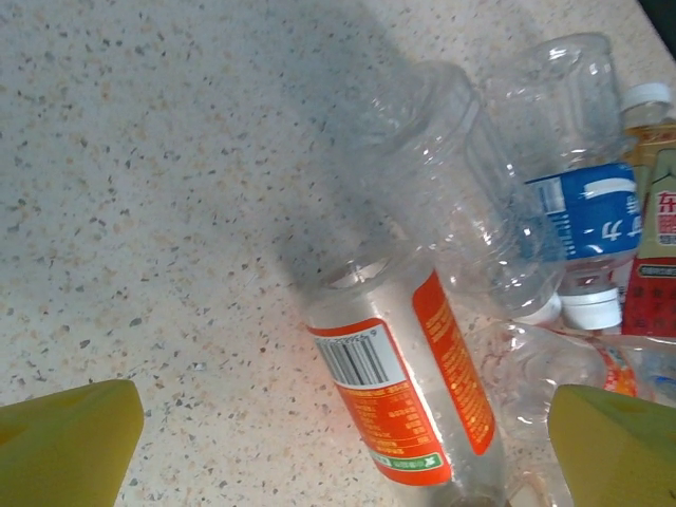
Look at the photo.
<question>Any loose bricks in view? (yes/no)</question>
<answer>No.</answer>
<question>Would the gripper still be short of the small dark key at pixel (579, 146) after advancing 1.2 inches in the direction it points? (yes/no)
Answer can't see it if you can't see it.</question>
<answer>can't see it</answer>
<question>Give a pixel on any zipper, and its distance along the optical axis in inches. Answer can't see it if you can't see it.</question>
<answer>can't see it</answer>
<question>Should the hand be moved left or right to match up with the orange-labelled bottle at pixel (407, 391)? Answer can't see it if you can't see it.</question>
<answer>Should be right.</answer>
